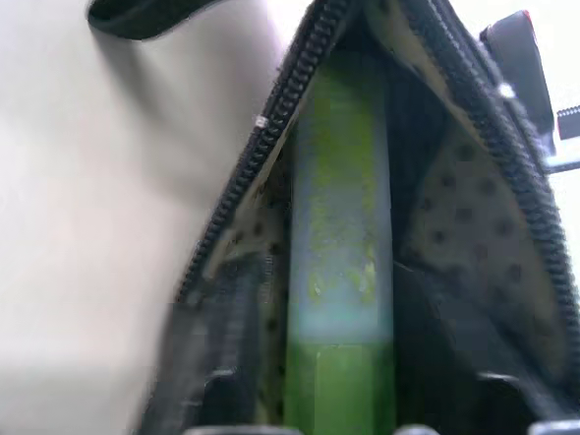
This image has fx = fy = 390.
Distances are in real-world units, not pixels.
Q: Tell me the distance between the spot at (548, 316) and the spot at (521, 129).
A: Approximately 3.2 cm.
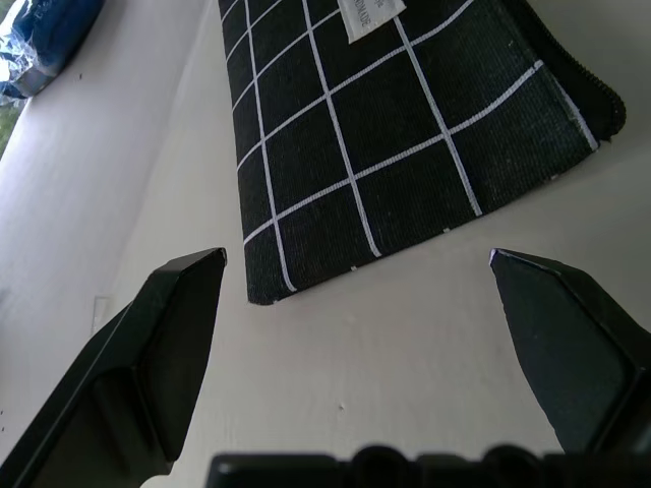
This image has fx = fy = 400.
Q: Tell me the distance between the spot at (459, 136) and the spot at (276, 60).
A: Approximately 10.2 cm.
